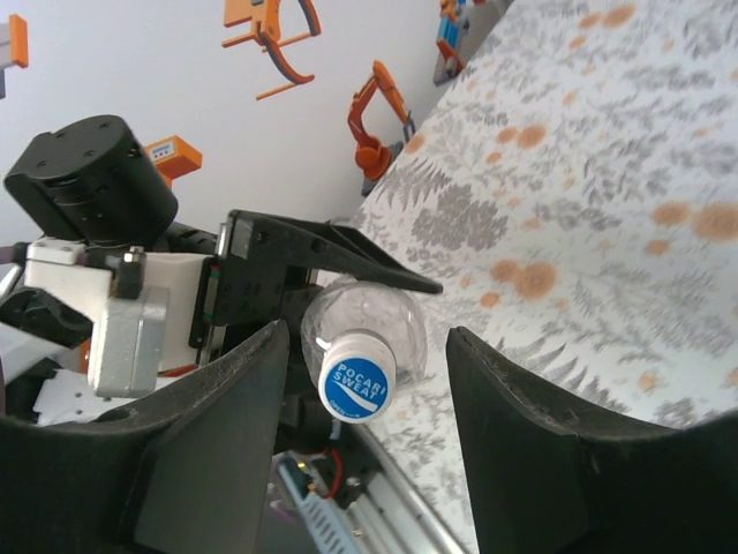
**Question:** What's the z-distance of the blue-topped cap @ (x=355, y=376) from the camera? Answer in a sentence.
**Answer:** The range from the camera to the blue-topped cap @ (x=355, y=376) is 6.8 in.

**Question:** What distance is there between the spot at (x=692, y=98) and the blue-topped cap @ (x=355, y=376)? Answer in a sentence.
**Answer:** The segment joining the spot at (x=692, y=98) and the blue-topped cap @ (x=355, y=376) has a length of 20.6 in.

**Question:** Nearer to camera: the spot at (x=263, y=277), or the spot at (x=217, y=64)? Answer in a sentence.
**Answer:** Depth-wise, of the spot at (x=263, y=277) and the spot at (x=217, y=64), the nearer is the spot at (x=263, y=277).

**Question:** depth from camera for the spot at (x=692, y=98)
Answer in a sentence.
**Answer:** The estimated depth of the spot at (x=692, y=98) from the camera is 19.0 in.

